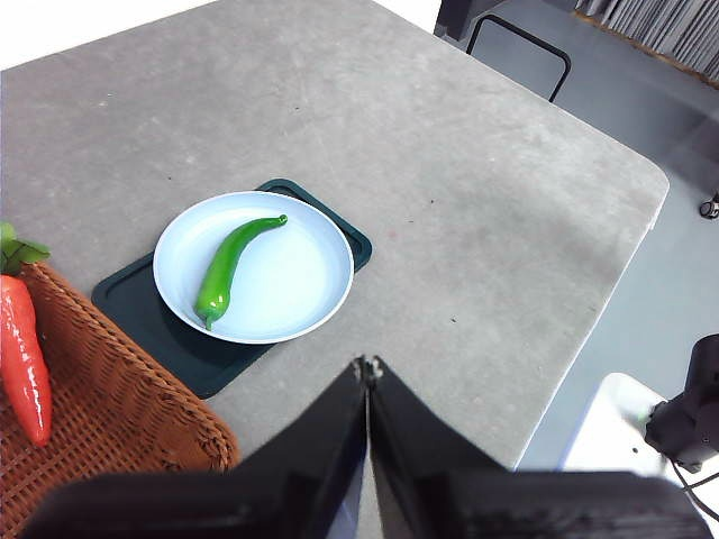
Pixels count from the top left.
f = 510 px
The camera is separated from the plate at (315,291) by 551 millimeters.
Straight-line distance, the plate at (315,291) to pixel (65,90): 444 millimeters.
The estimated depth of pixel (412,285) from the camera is 590 millimeters.
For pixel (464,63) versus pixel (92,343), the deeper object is pixel (464,63).
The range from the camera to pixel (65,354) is 444 millimeters.
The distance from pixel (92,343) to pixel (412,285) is 328 millimeters.
